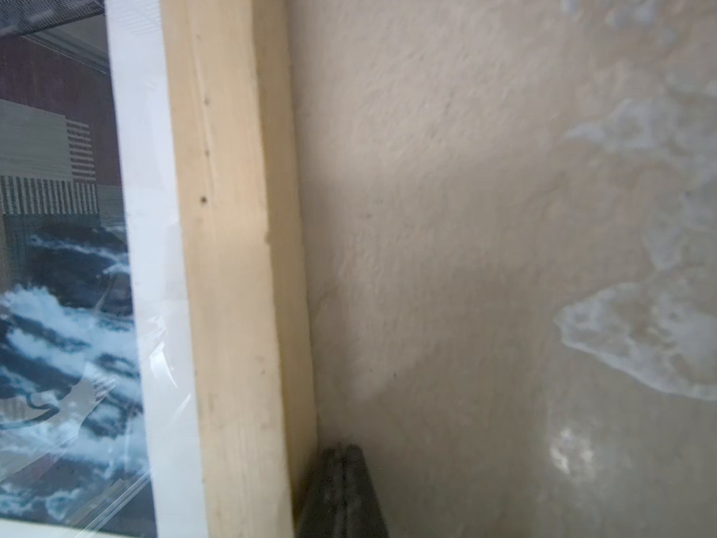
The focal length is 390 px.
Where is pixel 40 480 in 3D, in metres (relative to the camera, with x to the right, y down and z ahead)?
(-0.095, 0.059, 0.112)

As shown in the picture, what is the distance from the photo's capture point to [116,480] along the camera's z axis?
0.353 ft

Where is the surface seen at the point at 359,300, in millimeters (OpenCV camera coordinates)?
(0, 7, 95)

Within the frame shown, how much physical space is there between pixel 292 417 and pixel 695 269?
3.48 inches

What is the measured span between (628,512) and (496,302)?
0.051 m

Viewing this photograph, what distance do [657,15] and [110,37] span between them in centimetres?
12.4

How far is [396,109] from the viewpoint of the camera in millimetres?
88

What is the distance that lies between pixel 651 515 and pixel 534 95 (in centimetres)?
8.8

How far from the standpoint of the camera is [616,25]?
0.079 metres

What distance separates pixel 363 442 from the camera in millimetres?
99

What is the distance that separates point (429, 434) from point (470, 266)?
39mm

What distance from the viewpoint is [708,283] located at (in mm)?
82

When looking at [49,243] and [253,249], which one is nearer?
[253,249]

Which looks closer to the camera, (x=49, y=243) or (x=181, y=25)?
(x=181, y=25)

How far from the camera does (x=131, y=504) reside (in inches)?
4.26

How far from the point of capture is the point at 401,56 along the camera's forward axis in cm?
8.6

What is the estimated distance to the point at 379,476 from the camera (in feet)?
0.326

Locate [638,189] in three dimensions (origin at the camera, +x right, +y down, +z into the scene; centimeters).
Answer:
(5.7, -1.5, 8.2)

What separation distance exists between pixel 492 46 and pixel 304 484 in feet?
0.330

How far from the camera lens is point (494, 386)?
0.301 ft

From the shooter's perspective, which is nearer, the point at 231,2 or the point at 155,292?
the point at 231,2
